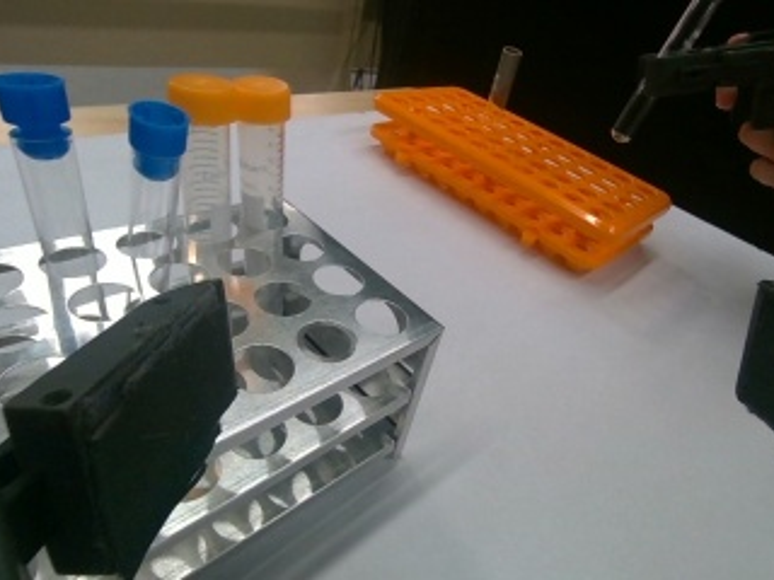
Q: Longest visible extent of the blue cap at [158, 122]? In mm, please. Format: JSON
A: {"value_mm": 23}
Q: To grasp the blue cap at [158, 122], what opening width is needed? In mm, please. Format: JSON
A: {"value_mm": 15}
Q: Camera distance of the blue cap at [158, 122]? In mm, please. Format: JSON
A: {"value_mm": 154}
